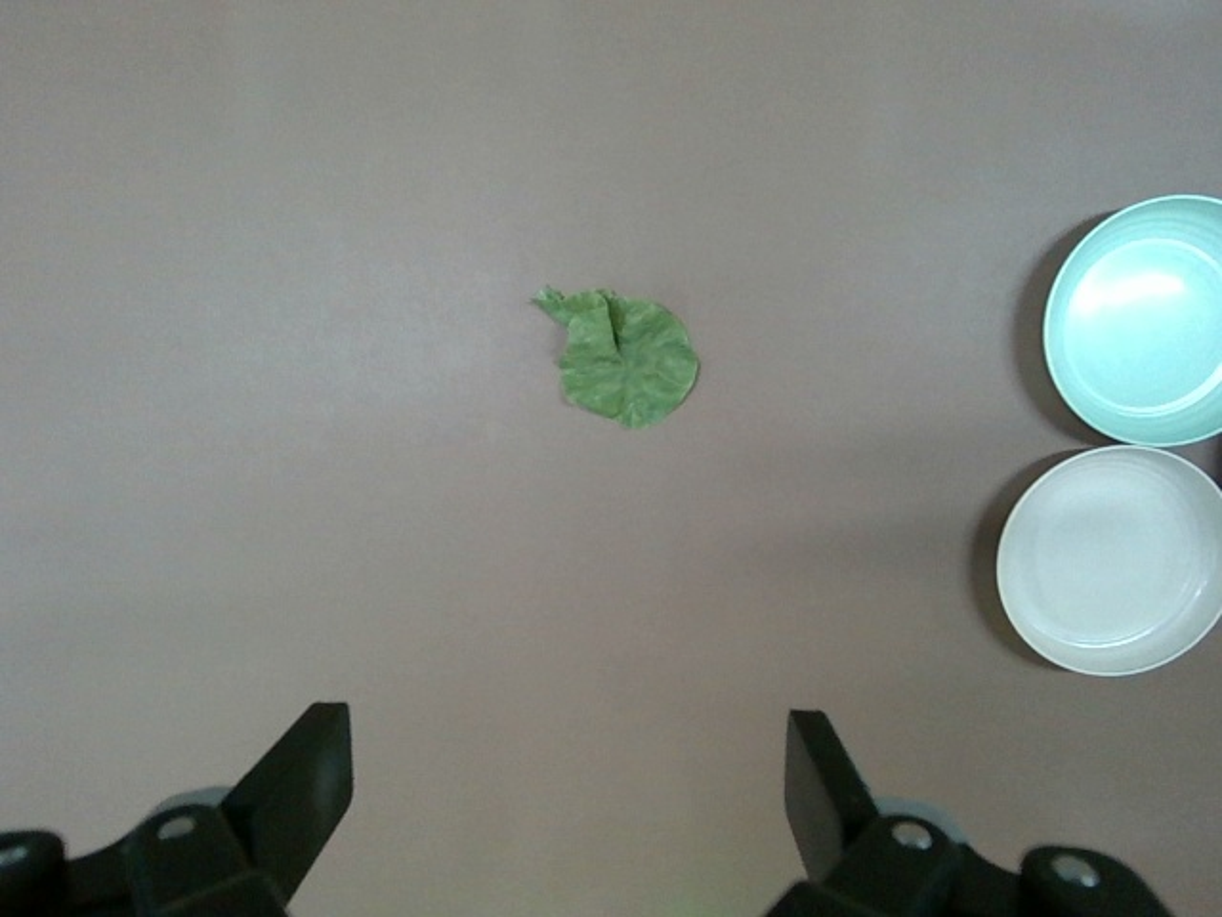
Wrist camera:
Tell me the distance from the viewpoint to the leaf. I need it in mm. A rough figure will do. 623 mm.
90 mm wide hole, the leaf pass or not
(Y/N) N.
